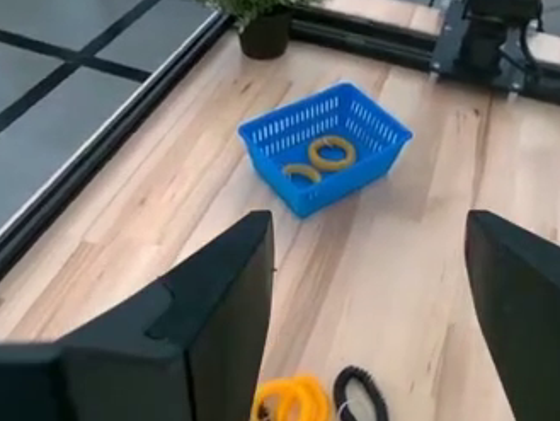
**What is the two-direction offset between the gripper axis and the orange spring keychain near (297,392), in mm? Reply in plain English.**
Pointing the fingers straight at the orange spring keychain near (297,392) calls for a shift of 31 mm to the left and 273 mm down.

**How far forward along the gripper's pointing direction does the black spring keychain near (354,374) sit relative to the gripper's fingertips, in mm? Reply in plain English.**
Ignoring sideways offset, the black spring keychain near (354,374) is ahead of the fingertips along the gripper's pointing direction by 261 mm.

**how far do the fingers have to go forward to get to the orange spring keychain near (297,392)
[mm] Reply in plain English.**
The approach-axis offset between the TCP and the orange spring keychain near (297,392) is 239 mm.

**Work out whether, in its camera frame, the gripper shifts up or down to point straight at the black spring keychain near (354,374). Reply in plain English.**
In my own camera frame, to point at the black spring keychain near (354,374) I have to go down.

